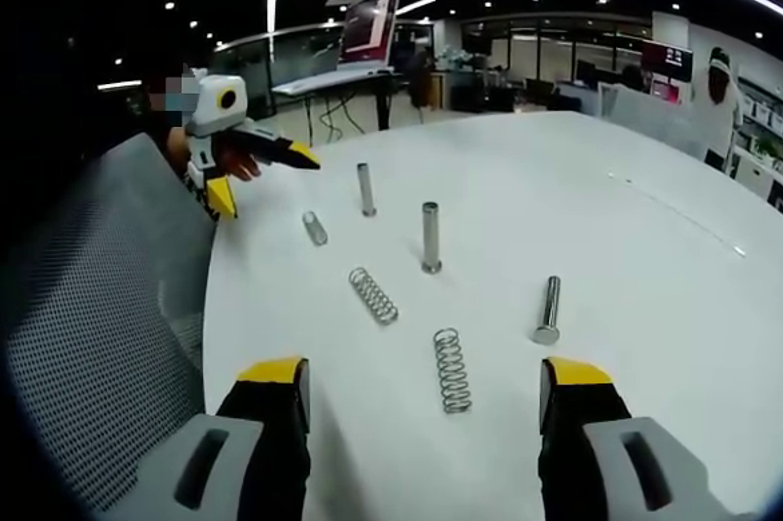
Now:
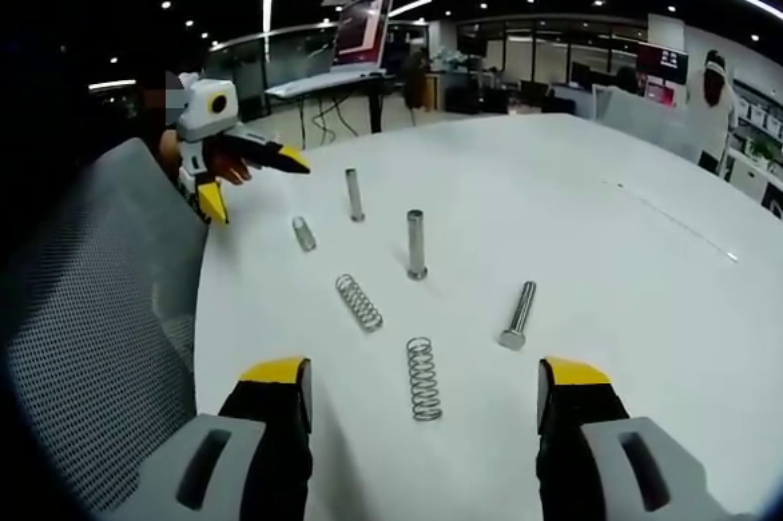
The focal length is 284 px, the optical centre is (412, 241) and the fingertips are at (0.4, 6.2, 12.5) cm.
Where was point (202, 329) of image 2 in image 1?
[211, 327]
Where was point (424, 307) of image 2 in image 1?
[440, 301]
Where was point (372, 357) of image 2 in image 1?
[386, 351]
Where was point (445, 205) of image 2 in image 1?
[454, 200]
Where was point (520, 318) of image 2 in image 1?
[551, 313]
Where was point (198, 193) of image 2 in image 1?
[207, 187]
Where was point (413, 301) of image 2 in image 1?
[429, 294]
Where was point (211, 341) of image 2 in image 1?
[220, 338]
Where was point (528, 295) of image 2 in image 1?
[554, 290]
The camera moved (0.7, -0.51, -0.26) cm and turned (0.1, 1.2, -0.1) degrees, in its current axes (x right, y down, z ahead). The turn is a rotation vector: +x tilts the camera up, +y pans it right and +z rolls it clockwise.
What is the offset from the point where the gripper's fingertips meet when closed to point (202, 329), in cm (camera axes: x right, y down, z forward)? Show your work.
In image 1: (211, 327)
Lens distortion: too large to triangulate
Depth ≈ 18.8 cm
Right of the camera ≈ -18.4 cm
Down from the camera ≈ 7.7 cm
From the fingertips = (right, down, depth) - fingertips = (-18.4, 7.7, 18.8) - (0.4, 6.2, 12.5) = (-18.8, 1.5, 6.3) cm
Between the fingers? no
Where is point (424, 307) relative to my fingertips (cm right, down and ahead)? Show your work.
In image 1: (440, 301)
Lens distortion: small
With the camera's turn undone = (440, 301) rotated by (-0.1, -1.2, 0.1) degrees = (434, 301)
Parallax in x = 434 - 424 = 10 px
Pixels from centre = 434 - 412 = 22 px
Depth = (focal length · move right - pixels from centre · move ahead) / parallax = (284 · 0.7 - 22 · (-0.26)) / 10 = (198.8 - (-5.72)) / 10 = 204.52 / 10 = 20.5 cm
Right of the camera ≈ 0.8 cm
Down from the camera ≈ 4.9 cm
From the fingertips = (right, down, depth) - fingertips = (0.8, 4.9, 20.5) - (0.4, 6.2, 12.5) = (0.4, -1.3, 8.0) cm
Between the fingers? no
